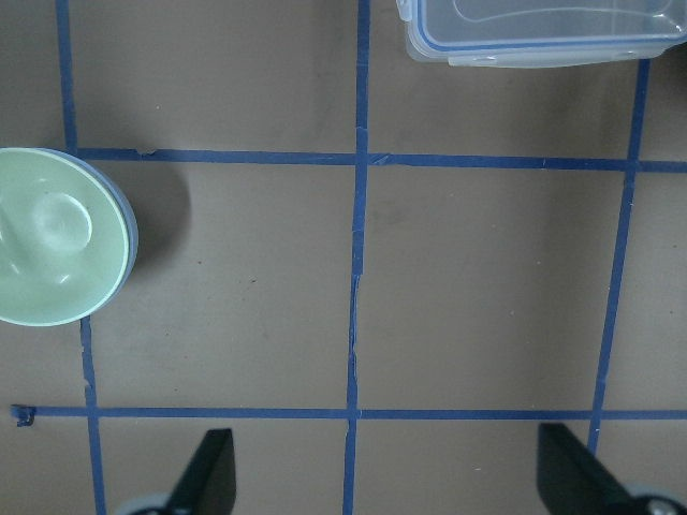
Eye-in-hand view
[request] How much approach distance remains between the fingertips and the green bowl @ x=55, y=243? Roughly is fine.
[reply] 27 cm.
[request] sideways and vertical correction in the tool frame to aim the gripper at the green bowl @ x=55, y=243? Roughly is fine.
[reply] Left: 26 cm, up: 4 cm.
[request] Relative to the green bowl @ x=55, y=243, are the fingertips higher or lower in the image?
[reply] Lower.
